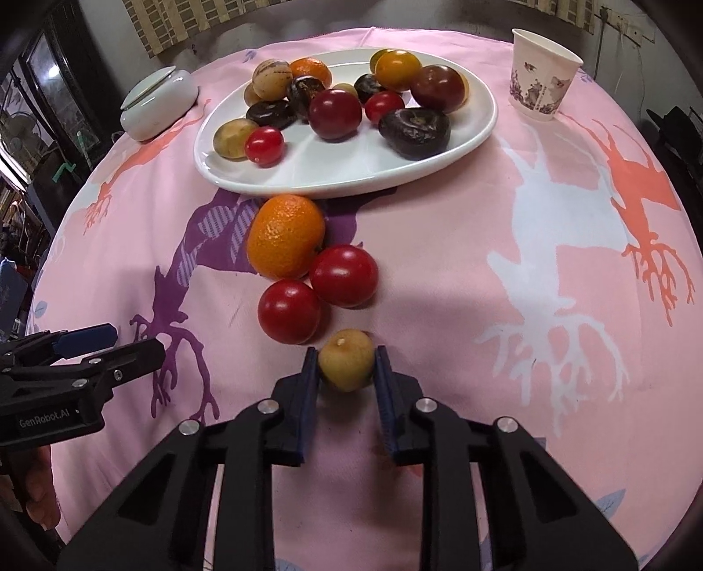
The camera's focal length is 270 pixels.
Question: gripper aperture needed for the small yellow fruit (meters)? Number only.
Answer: 0.024

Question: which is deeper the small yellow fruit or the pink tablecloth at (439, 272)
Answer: pink tablecloth

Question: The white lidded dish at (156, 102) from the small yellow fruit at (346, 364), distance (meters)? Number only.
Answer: 0.422

